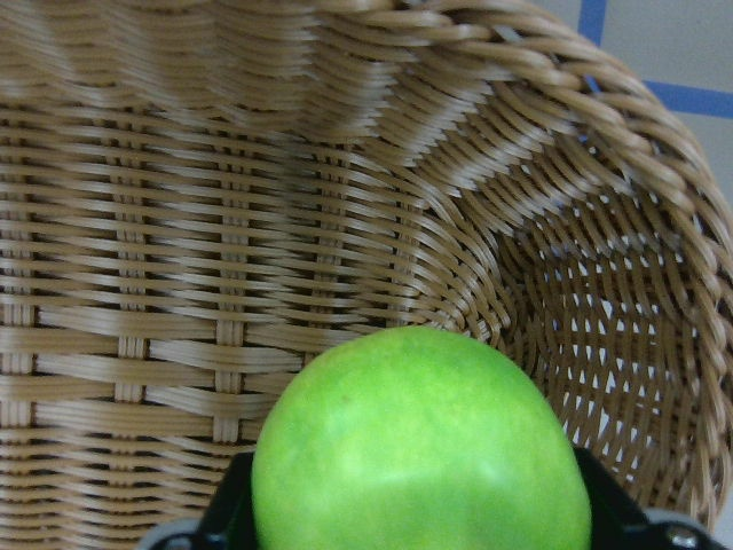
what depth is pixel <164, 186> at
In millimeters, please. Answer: 174 mm
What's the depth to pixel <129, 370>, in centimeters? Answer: 17.9 cm
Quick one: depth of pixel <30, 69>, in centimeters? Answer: 15.0 cm
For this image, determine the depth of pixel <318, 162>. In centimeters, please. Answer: 18.3 cm
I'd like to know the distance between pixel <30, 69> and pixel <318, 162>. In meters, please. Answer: 0.088 m
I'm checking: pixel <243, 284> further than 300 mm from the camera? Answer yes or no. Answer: no
